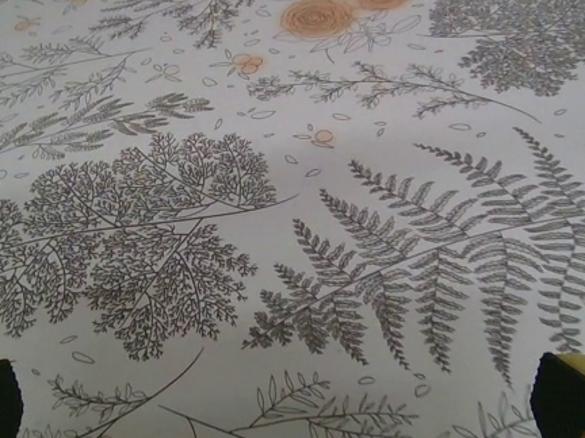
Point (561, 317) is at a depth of 17.8 cm.
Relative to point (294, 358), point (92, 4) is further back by 14.2 cm.
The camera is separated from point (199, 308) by 18.8 cm.
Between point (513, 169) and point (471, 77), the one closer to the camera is point (513, 169).
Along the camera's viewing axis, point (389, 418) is 16.3 cm out.
